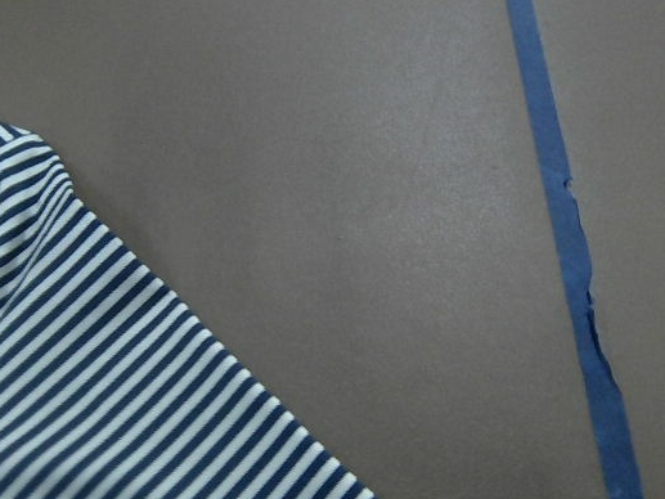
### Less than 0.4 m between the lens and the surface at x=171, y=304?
Yes.

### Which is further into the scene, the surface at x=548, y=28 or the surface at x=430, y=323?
Probably the surface at x=548, y=28.

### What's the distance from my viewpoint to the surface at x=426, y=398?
Depth: 0.182 m.

